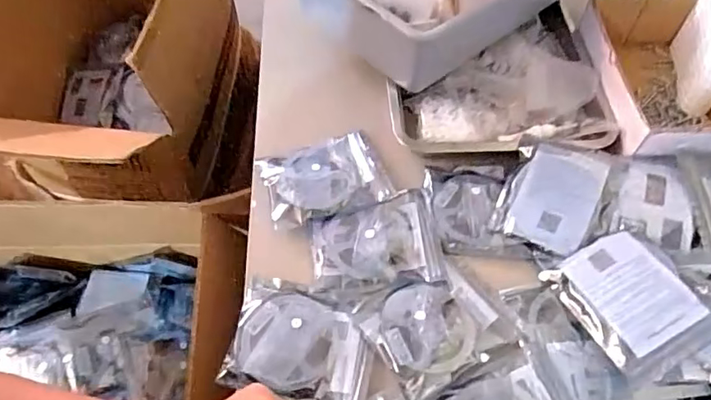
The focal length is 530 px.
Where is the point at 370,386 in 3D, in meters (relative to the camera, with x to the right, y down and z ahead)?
(0.015, 0.186, 0.535)

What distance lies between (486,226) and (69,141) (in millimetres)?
584

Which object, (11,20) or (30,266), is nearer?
(30,266)

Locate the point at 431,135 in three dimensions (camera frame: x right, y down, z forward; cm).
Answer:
(10.0, -8.4, 69.2)

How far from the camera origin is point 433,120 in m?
0.703

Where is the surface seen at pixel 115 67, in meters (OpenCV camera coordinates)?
(-0.497, -0.274, 1.106)

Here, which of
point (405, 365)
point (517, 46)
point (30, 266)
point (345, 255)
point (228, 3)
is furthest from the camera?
point (228, 3)

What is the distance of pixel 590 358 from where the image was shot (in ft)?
1.784

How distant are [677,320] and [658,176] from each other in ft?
0.598

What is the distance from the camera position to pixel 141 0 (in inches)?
47.54

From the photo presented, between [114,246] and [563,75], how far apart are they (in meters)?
0.698

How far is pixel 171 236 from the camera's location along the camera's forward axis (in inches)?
30.91

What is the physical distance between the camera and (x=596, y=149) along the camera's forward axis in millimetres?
660

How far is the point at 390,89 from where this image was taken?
72.5 centimetres

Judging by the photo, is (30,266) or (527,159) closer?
(527,159)

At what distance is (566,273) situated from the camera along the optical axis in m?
0.585

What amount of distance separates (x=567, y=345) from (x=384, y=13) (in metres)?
0.420

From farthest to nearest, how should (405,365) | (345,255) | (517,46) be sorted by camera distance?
1. (517,46)
2. (345,255)
3. (405,365)

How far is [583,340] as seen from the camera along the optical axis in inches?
21.88

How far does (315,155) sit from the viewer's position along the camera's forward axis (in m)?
0.698

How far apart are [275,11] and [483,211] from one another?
0.463m

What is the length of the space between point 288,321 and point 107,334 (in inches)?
14.16

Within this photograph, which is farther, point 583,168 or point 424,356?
point 583,168
